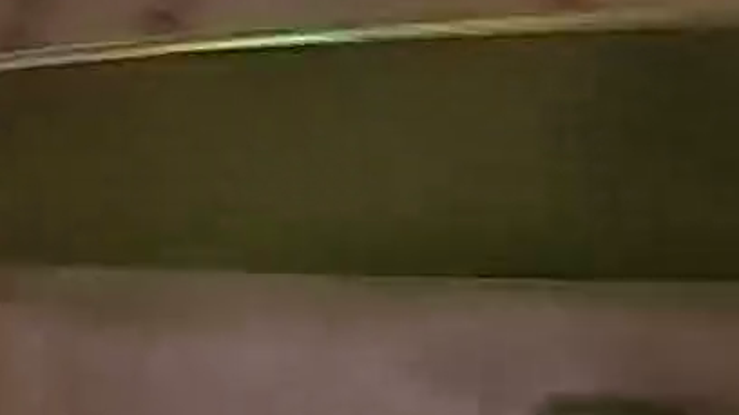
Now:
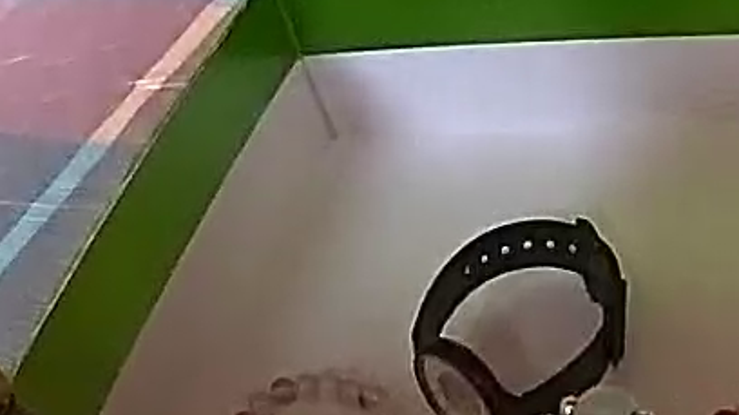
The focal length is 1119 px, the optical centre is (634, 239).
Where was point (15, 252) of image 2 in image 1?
out of view
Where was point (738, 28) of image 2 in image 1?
out of view
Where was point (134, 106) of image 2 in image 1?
out of view
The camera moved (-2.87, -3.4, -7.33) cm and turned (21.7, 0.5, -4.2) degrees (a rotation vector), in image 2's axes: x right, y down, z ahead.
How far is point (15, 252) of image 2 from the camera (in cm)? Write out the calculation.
Match in image 1: out of view, so can't triangulate
Depth ≈ 39.2 cm
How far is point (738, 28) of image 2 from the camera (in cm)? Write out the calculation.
Match in image 1: out of view, so can't triangulate
Depth ≈ 34.7 cm
